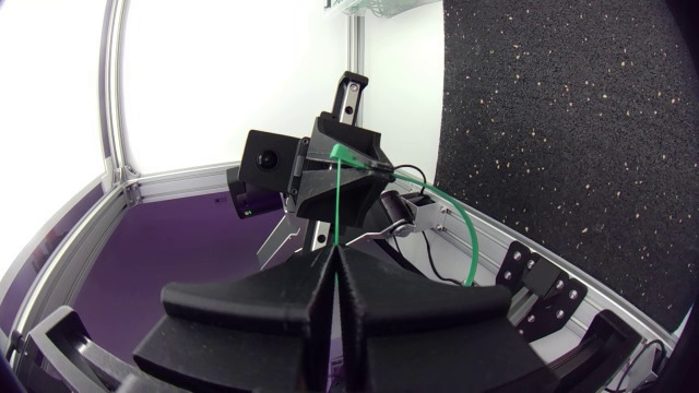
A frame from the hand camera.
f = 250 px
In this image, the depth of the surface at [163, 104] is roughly 548 mm.
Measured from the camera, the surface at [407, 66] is 532 mm away.
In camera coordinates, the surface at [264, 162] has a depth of 193 mm.
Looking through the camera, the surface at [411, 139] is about 575 mm away.
